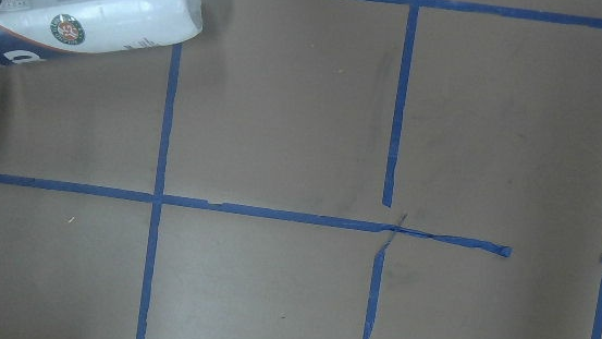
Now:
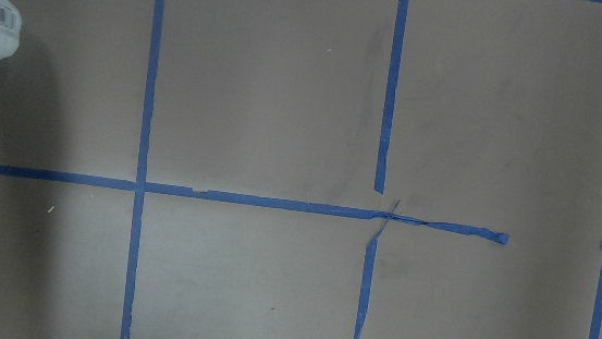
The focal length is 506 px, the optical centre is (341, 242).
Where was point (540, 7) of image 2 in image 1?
[541, 31]
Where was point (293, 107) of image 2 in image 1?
[305, 124]
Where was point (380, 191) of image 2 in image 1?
[388, 205]
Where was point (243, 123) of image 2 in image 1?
[257, 139]
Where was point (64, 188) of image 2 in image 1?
[84, 199]
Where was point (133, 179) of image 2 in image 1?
[151, 191]
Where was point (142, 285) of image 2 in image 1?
[157, 293]
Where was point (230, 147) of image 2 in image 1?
[244, 162]
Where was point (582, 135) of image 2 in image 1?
[582, 153]
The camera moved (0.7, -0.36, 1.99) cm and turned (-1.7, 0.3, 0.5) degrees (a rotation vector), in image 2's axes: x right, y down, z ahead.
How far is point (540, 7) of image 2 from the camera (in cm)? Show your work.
In image 1: (541, 31)
Lens distortion: small
With the camera's turn undone = (541, 31) rotated by (1.7, -0.3, -0.5) degrees = (539, 12)
Shift in y = 12 - 7 = 5 px, too small to triangulate
Depth by eye: about 49.4 cm
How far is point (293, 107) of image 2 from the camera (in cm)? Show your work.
In image 1: (305, 124)
Lens distortion: small
With the camera's turn undone = (305, 124) rotated by (1.7, -0.3, -0.5) degrees = (301, 108)
Shift in x = 301 - 293 = 8 px, too small to triangulate
Depth by eye: about 50.9 cm
